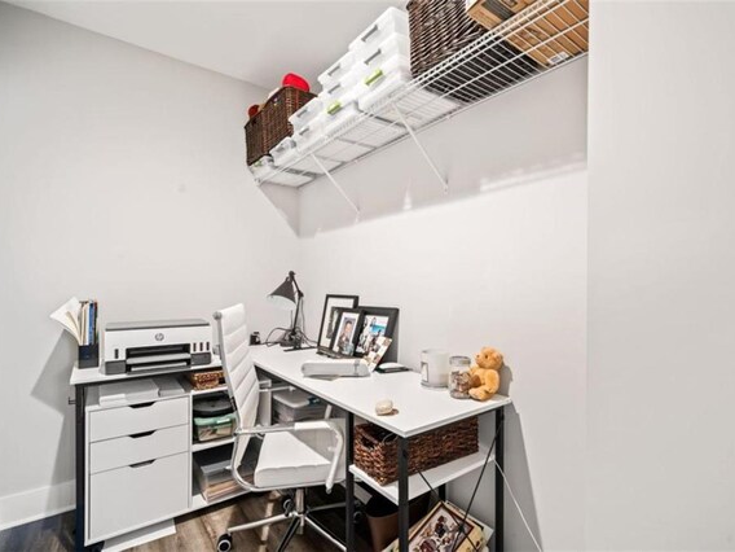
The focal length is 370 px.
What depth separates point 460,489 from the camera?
1676mm

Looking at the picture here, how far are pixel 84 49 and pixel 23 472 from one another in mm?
2358

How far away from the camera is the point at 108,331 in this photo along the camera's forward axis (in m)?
1.90

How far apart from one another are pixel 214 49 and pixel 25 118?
1.09m

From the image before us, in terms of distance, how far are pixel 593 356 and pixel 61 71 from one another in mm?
2895

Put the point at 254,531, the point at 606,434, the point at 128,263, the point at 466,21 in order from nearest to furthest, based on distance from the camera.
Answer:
1. the point at 606,434
2. the point at 466,21
3. the point at 254,531
4. the point at 128,263

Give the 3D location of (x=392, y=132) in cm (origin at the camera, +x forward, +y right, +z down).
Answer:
(192, 13, -74)

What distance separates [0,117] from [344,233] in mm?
1893

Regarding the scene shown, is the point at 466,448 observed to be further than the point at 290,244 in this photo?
No

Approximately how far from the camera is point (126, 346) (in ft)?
6.29

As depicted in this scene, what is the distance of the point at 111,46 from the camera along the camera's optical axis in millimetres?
2292

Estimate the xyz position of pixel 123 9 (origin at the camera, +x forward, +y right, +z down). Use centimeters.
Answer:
(204, -130, -142)

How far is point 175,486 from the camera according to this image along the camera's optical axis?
6.35 feet

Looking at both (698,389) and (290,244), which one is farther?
(290,244)

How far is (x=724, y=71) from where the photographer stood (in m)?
0.53

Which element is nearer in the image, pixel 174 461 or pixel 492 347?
pixel 492 347

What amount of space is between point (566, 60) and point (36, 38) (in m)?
2.67

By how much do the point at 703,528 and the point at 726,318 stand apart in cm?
31

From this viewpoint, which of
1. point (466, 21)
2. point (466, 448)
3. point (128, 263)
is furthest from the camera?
point (128, 263)

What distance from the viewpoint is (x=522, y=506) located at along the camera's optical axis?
1.42m

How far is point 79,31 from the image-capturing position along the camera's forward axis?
7.23 feet

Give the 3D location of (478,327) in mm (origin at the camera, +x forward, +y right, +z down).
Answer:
(1595, 477, 219)

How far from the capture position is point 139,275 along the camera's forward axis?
235 cm
